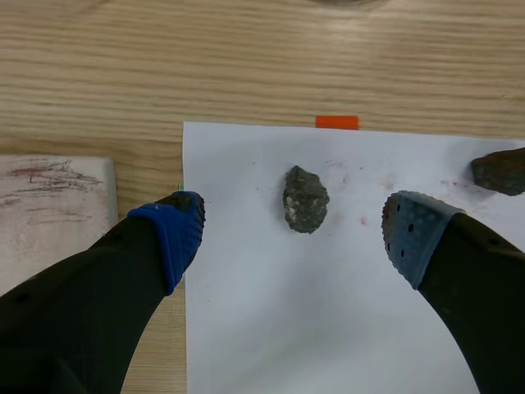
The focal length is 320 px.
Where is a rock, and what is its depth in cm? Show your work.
Pixel: (305, 197)
Opposite edges: (300, 232), (310, 173)
Size in pixels = sqrt((310 - 300)**2 + (232 - 173)**2) = 60 px
True size ~ 2.8 cm
Distance = focal length * true size / size in pixels = 320 * 2.8 / 60 = 14.9 cm
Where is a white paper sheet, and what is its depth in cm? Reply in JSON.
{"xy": [294, 312], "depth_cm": 18.0}
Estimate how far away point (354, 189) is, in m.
0.162
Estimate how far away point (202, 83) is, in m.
0.148
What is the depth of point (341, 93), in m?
0.150
